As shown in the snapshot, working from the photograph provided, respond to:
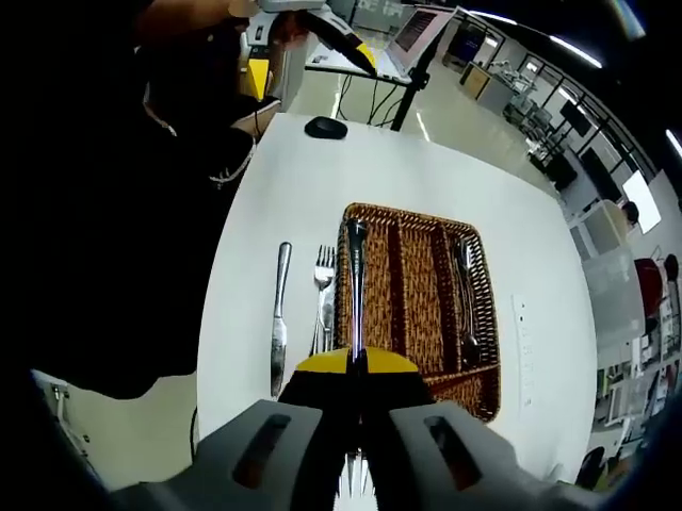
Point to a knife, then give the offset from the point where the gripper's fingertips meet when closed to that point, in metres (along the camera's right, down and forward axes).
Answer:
(278, 331), offset (-0.114, 0.059, 0.155)

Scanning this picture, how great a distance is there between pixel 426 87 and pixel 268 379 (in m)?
4.26

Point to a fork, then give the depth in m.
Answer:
(323, 279), 0.327 m

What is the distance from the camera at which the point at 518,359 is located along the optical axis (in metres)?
0.34

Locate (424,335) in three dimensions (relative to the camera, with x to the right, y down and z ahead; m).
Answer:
(0.109, 0.134, 0.314)

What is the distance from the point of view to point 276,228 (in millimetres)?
350

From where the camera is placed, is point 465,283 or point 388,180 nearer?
point 465,283

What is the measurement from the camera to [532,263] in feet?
1.56

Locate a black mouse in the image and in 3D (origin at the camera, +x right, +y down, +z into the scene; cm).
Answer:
[325,128], at (-6.4, -27.6, 46.1)

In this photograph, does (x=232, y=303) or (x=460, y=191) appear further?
(x=460, y=191)

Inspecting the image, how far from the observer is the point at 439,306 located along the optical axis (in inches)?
13.36

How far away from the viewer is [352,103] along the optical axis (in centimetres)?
207.7

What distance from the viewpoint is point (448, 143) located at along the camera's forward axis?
7.087ft

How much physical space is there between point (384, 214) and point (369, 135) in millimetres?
283

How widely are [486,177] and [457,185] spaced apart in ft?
0.54

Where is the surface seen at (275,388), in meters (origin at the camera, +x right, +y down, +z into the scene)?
(-0.103, 0.184, 0.242)

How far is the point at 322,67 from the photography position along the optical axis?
0.41 m

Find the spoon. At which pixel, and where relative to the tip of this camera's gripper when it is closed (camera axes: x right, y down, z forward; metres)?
[470, 349], offset (0.180, 0.110, 0.178)

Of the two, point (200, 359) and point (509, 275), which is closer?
point (200, 359)

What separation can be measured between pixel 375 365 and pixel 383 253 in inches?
10.90

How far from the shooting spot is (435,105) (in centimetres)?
263.1
